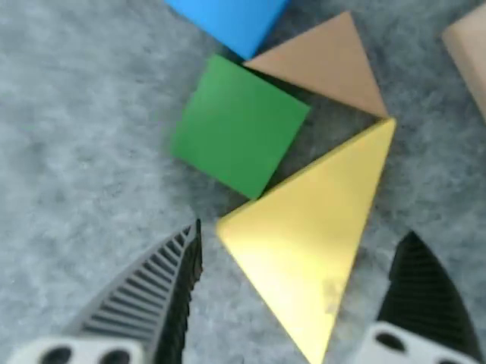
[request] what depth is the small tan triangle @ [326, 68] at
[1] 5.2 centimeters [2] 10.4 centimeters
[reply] 2
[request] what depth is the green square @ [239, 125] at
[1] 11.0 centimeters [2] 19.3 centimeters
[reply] 1
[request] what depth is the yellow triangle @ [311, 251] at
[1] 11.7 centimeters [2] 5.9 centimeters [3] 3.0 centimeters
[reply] 1
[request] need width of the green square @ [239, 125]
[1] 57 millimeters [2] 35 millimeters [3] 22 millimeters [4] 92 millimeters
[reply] 2
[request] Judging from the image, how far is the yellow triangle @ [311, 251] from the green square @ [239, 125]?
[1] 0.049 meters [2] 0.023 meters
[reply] 1
